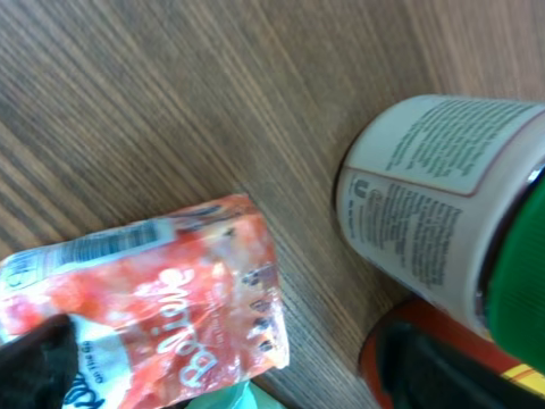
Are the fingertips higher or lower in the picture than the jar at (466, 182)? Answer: lower
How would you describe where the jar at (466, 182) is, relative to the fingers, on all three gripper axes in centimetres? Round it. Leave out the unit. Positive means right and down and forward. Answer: [+6, -4, +1]
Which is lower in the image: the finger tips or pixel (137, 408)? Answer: pixel (137, 408)
